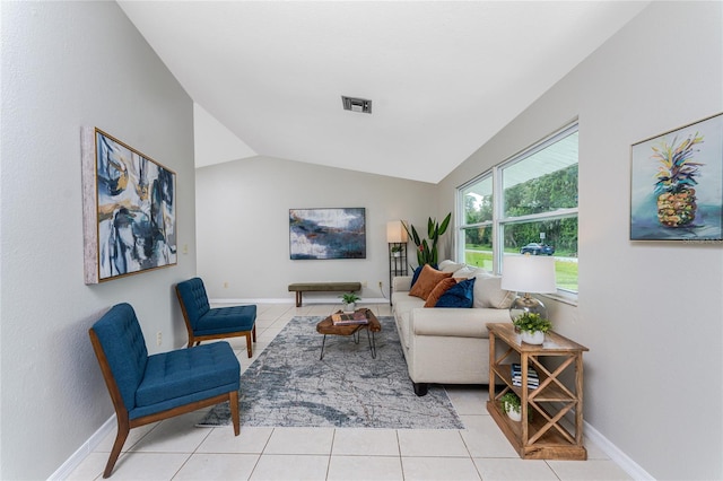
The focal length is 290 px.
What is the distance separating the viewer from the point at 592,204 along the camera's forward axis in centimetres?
179

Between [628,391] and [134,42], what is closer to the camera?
[628,391]

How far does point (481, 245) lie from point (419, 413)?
239 centimetres

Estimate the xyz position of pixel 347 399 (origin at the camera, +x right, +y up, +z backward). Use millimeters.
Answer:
(-112, -1253, -2297)

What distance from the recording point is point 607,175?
167 cm

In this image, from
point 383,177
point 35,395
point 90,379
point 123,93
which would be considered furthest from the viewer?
point 383,177

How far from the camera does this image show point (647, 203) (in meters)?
1.43

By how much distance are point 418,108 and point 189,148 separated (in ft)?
8.25

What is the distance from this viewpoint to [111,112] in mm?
2018

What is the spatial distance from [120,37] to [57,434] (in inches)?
102

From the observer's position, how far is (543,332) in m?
1.77

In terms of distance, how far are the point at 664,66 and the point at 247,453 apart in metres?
2.96

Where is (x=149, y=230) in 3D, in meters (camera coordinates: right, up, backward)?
(-1.75, 0.08, -2.40)

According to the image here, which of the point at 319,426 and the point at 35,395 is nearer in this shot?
the point at 35,395

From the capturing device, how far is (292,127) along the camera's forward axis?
12.3ft

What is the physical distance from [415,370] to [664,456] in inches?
53.4

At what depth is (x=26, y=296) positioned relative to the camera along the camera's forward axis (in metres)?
1.39

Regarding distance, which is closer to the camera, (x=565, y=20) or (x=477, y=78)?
(x=565, y=20)

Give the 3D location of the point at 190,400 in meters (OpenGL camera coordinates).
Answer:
(-1.03, -0.96, -1.75)

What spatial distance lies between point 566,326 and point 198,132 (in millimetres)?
4944

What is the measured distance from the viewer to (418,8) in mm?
1601

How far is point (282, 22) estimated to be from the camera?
1864mm

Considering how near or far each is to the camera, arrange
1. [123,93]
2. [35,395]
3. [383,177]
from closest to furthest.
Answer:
[35,395]
[123,93]
[383,177]
